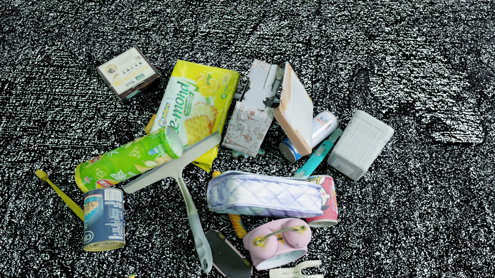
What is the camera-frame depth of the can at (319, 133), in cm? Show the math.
Edges: (283, 156), (334, 115)
Actual size across the view ≈ 14.5 cm
Size in the image = √((334 - 283)² + (156 - 115)²) = 65 px
Focal length ≈ 350 px
Distance = focal length · actual size / size in the image = 350 · 14.5 / 65 = 78.1 cm
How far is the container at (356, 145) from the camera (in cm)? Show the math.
Edges: (376, 118), (343, 174)
Actual size across the view ≈ 13.8 cm
Size in the image = √((376 - 343)² + (174 - 118)²) = 65 px
Distance = focal length · actual size / size in the image = 350 · 13.8 / 65 = 74.3 cm
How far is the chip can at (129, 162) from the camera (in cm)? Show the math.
Edges: (76, 184), (179, 138)
Actual size across the view ≈ 23.1 cm
Size in the image = √((179 - 76)² + (184 - 138)²) = 113 px
Distance = focal length · actual size / size in the image = 350 · 23.1 / 113 = 71.5 cm
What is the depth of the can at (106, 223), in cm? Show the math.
Edges: (104, 187), (104, 250)
Actual size across the view ≈ 12.5 cm
Size in the image = 250 - 187 = 63 px
Distance = focal length · actual size / size in the image = 350 · 12.5 / 63 = 69.4 cm
